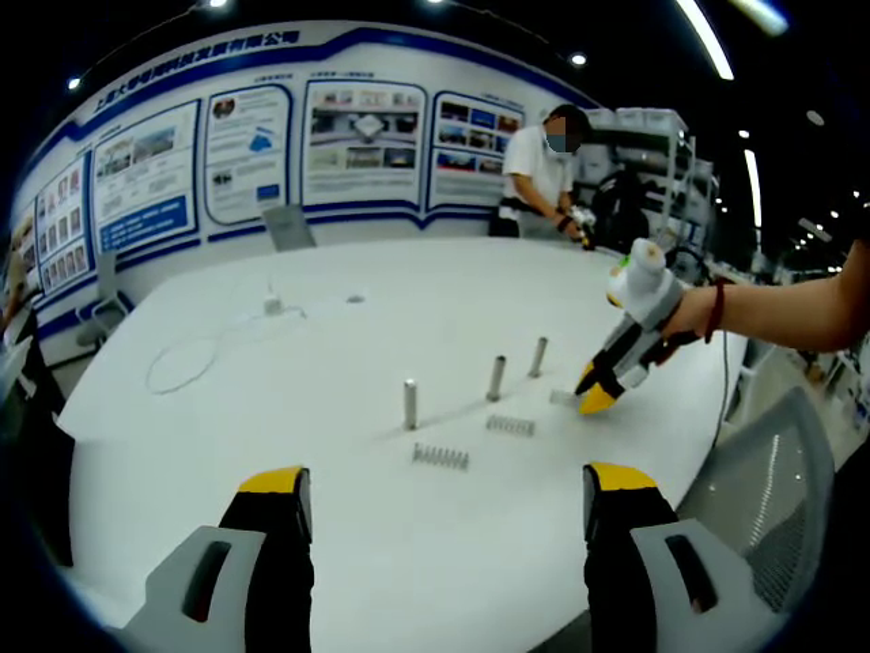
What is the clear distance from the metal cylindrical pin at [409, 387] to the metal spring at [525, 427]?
roughly 8 centimeters
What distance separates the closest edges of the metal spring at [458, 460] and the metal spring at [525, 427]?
roughly 5 centimeters
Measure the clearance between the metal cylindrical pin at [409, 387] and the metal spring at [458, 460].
roughly 2 centimeters
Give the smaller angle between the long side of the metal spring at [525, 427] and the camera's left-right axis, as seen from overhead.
roughly 15°
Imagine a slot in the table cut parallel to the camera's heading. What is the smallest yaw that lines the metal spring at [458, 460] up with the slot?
roughly 80°
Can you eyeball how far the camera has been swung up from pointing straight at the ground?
roughly 62°
